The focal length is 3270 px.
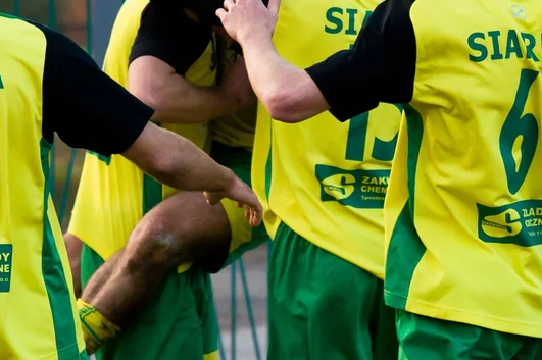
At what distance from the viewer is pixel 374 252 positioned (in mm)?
8132

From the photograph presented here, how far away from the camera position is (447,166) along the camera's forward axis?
7178 millimetres

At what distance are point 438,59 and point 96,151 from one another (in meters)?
0.77

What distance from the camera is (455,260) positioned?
7.17 meters

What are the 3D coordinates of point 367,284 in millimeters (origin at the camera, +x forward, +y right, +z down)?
(8132, 241, 259)

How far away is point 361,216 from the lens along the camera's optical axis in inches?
321

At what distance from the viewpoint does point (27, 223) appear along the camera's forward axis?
682cm

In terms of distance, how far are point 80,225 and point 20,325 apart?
89.3 inches

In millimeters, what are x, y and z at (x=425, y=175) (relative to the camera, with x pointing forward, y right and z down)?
(7253, 341, -9)

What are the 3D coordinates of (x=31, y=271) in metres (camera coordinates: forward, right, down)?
(6.87, -0.50, 0.19)

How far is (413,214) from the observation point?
7.32 meters

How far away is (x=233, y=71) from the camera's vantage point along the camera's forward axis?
838 cm

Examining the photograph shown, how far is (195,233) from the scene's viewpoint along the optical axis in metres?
8.61

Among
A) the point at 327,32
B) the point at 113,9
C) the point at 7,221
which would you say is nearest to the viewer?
the point at 7,221

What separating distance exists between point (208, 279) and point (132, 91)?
96 centimetres

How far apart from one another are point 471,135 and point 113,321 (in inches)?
70.7

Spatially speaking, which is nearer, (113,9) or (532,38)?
(532,38)

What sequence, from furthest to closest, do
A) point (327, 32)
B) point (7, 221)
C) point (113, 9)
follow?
point (113, 9) > point (327, 32) > point (7, 221)

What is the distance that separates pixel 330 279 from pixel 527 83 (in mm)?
1153

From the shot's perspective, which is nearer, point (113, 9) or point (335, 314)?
point (335, 314)

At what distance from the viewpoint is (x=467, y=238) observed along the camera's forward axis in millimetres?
7209

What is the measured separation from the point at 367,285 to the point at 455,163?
1.03 m

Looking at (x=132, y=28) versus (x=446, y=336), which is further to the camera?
(x=132, y=28)
